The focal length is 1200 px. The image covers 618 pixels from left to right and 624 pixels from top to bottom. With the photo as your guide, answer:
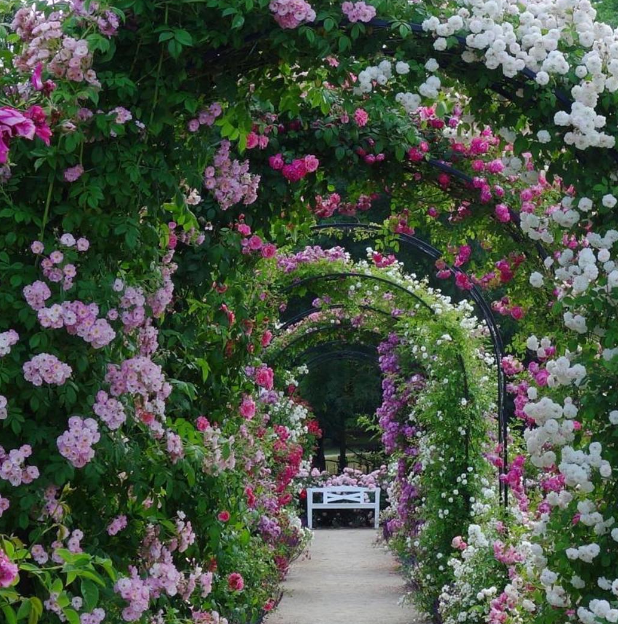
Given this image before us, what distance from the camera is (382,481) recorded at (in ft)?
61.7

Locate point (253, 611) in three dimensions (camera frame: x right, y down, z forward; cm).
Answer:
(-38, 206, 817)

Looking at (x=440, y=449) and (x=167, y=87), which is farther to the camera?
(x=440, y=449)

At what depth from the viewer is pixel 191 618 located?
16.7ft

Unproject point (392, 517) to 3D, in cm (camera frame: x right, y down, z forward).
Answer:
(103, 254, 1472)

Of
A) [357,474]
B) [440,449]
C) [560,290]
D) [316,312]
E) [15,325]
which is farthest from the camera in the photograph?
[357,474]

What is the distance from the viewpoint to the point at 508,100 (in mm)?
4325

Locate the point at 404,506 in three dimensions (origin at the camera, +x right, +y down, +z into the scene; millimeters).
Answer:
(947, 1934, 11831)

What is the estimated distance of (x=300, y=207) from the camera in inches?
219

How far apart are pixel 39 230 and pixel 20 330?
1.06ft

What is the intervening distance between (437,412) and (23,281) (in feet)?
22.0

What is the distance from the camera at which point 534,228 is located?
4590mm

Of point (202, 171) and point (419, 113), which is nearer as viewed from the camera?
point (202, 171)

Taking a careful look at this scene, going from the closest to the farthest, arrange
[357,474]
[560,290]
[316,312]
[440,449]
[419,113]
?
[560,290], [419,113], [440,449], [316,312], [357,474]

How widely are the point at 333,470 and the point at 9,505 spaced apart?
2556 cm

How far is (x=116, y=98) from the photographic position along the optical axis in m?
3.92

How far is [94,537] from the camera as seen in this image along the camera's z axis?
394 centimetres

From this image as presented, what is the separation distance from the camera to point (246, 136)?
4.62m

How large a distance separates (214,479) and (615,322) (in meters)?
1.63

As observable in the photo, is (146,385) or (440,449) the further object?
(440,449)

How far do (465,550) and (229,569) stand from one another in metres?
2.23

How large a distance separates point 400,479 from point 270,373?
6.40 m

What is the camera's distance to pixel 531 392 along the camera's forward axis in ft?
17.1
